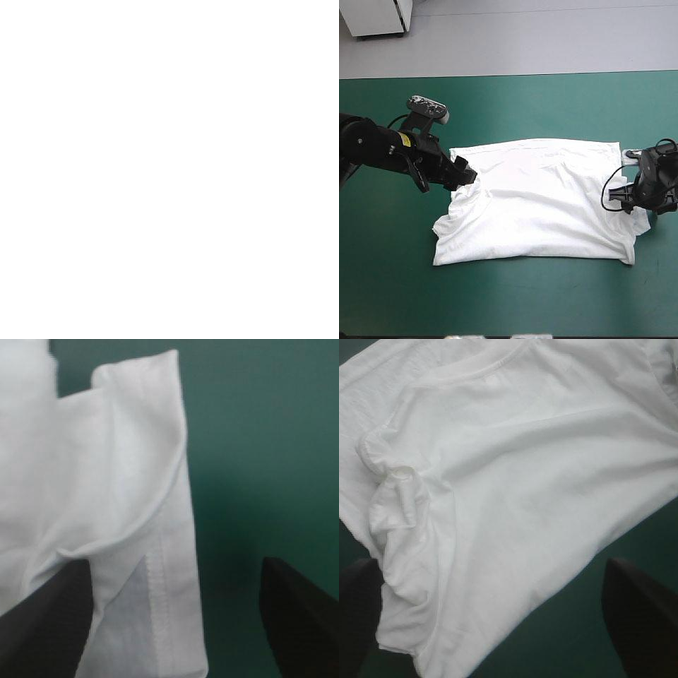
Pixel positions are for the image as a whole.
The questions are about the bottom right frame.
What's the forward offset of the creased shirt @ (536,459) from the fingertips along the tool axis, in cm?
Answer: Roughly 26.1 cm.
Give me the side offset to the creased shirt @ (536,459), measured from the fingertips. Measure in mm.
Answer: Approximately 50 mm right.
